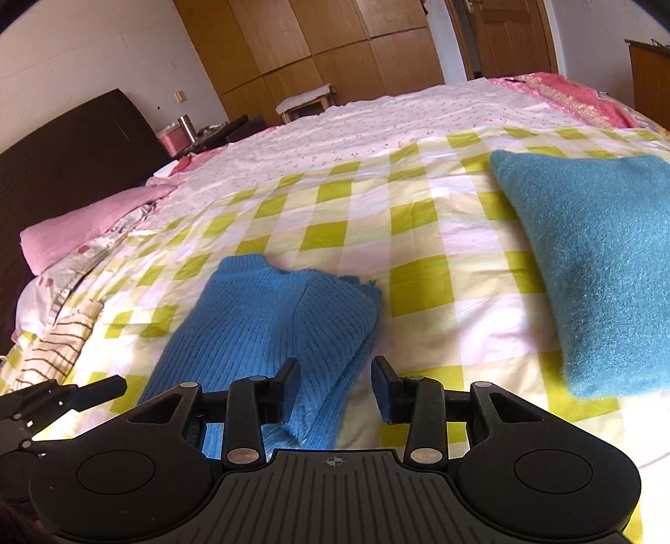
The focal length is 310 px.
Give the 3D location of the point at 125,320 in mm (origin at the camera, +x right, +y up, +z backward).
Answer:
(-329, -49, -410)

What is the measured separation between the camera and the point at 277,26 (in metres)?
1.603

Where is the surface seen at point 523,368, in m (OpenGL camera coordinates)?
(0.128, -0.054, -0.180)

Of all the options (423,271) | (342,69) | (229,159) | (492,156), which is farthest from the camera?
(342,69)

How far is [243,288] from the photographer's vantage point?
29.3 cm

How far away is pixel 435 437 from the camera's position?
6.3 centimetres

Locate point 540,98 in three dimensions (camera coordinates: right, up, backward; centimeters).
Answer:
(55.1, 51.3, -58.8)

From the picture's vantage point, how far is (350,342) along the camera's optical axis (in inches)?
8.14

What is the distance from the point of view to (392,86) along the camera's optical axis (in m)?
1.847

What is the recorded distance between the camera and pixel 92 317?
0.446m

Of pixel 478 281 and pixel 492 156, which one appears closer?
pixel 478 281

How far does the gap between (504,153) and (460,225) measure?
115mm

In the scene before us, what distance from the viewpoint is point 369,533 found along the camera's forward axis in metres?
0.037

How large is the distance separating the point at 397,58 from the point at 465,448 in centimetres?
231.0

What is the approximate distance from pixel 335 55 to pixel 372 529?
2.379m

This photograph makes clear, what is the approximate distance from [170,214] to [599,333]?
98.0 cm

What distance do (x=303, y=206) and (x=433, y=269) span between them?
0.838 feet

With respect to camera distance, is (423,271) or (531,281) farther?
(423,271)

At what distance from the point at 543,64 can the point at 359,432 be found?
3.105 m

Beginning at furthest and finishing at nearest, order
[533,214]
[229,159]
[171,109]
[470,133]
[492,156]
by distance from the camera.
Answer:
[171,109], [229,159], [470,133], [492,156], [533,214]

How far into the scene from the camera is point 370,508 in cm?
4.3

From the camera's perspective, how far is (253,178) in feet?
2.326

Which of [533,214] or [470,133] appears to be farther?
[470,133]
